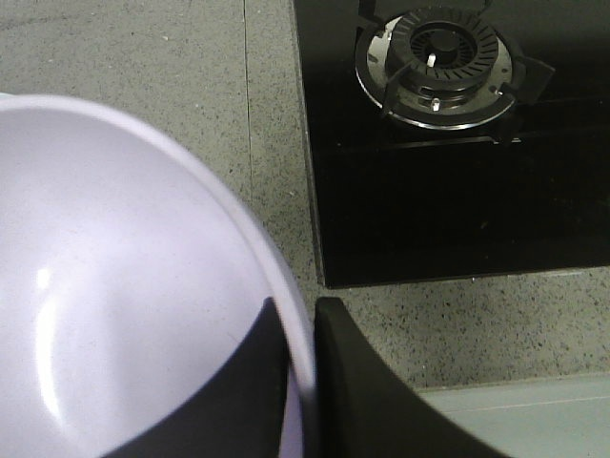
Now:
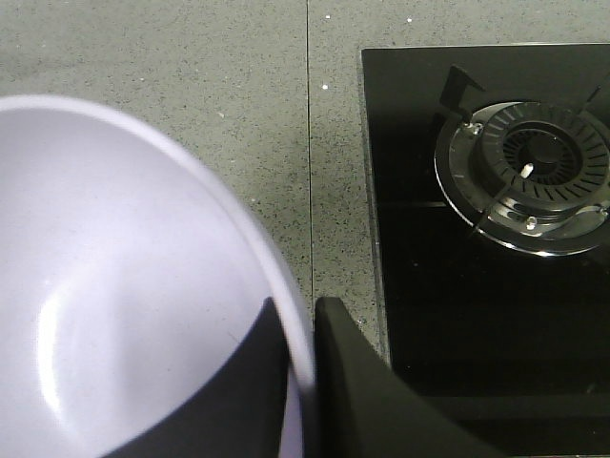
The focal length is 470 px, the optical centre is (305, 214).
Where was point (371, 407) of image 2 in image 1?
on the gripper
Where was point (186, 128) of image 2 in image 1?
[132, 54]
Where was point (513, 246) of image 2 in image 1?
[422, 124]
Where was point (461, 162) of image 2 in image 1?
[379, 66]
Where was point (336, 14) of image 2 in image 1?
out of view
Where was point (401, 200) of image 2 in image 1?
[327, 98]
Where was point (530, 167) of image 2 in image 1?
[433, 56]
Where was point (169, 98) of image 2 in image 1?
[115, 31]
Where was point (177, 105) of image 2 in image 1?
[124, 36]
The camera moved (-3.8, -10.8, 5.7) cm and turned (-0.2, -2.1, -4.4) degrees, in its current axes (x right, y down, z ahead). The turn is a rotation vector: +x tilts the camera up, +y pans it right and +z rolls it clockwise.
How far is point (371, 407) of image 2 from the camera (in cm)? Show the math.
In image 1: it moves with the camera, so can't triangulate
Estimated depth ≈ 7.1 cm
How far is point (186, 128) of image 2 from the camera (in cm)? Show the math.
In image 1: (132, 54)
Lens distortion: small
With the camera's turn undone = (132, 54) rotated by (0.2, 2.1, 4.4) degrees = (164, 42)
Shift in y = 42 − 128 = -86 px
Pixels from centre = 42 − 214 = -172 px
Depth = (focal length × move down − pixels from centre × move ahead) / shift = (470 × (-10.8) − (-172) × 5.7) / (-86) = (-5076 − (-980.4)) / (-86) = -4095.6 / (-86) = 47.6 cm
